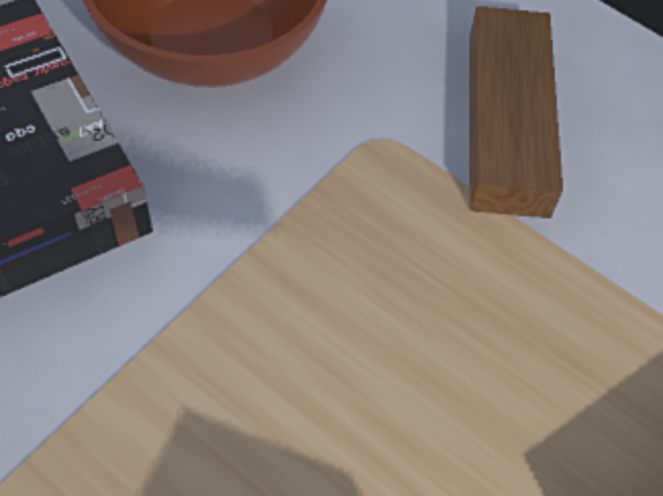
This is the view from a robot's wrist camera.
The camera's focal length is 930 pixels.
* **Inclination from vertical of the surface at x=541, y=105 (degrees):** 90
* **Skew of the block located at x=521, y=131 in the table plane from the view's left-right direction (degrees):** 86
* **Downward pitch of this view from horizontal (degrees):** 58
